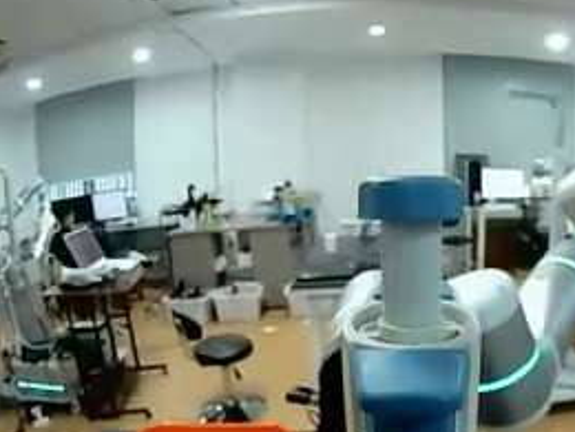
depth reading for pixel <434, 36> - 14 feet.
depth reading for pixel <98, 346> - 9 feet.
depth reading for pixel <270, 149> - 17 feet.
